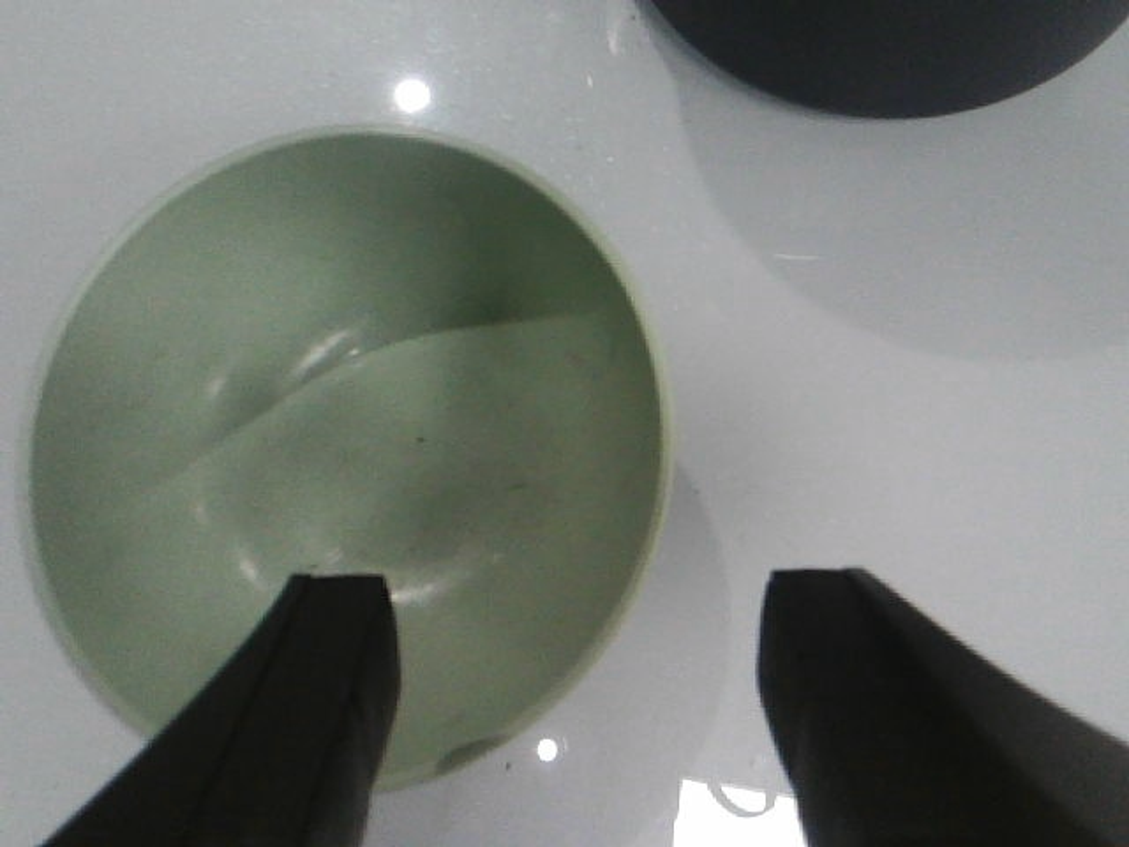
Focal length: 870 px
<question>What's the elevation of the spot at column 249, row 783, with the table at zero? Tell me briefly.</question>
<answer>It's 15.8 cm up.</answer>
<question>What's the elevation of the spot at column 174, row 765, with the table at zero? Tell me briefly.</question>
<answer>It's 15.8 cm up.</answer>
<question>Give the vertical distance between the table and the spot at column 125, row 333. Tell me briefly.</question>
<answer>It's 4.1 cm up.</answer>
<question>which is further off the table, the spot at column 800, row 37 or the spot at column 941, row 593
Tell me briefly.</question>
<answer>The spot at column 800, row 37 is higher.</answer>
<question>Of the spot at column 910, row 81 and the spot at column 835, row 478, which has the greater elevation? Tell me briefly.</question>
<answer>It's the spot at column 910, row 81.</answer>
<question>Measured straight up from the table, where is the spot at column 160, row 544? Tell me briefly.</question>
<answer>Its height is 2.6 cm.</answer>
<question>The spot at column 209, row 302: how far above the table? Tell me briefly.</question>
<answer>It's 2.9 cm up.</answer>
